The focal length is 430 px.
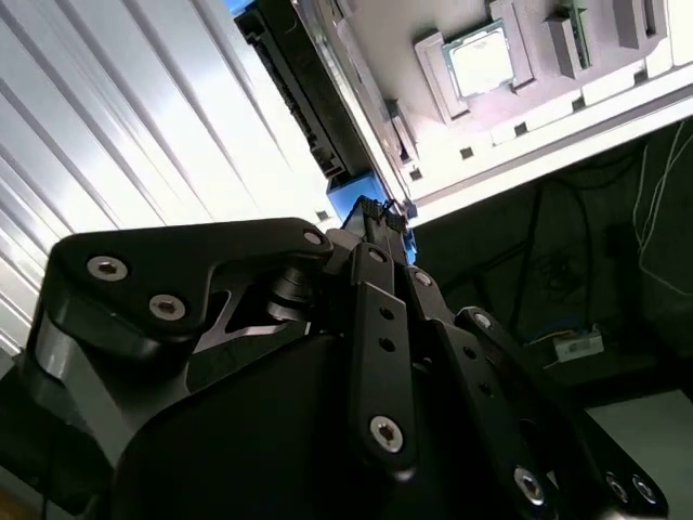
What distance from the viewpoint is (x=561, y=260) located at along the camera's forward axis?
1.268 meters

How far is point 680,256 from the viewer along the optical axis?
4.110 ft

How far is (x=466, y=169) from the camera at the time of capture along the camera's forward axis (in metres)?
0.317

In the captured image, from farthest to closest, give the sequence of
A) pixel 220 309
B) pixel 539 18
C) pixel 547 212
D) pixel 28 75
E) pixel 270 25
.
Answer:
pixel 547 212
pixel 28 75
pixel 539 18
pixel 270 25
pixel 220 309

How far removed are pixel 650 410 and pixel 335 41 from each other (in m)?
1.885

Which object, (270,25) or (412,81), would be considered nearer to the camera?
(270,25)

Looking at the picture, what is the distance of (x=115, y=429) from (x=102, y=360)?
1.2 cm

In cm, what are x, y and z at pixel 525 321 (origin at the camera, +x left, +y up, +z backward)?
(-58.5, -20.5, -138.0)

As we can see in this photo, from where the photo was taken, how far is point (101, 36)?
279 millimetres

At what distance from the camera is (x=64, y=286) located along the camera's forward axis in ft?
0.220

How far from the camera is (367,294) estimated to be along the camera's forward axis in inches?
3.83

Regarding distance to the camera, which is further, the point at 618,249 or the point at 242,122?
the point at 618,249

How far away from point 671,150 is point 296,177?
1.200 meters

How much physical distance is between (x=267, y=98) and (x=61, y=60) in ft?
0.466

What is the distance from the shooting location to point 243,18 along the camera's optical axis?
5.33 inches

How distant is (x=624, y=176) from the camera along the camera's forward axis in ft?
3.731

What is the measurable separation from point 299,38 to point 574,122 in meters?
0.236

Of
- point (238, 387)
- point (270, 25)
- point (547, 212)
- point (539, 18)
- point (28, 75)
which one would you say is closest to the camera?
point (238, 387)

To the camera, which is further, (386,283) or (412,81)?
(412,81)

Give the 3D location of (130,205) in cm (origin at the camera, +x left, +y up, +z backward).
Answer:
(17.3, 4.3, -34.5)

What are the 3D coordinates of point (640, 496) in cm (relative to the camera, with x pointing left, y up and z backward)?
(-5.6, -4.6, -8.1)

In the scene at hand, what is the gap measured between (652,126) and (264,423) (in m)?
0.340

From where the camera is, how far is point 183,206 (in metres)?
0.343
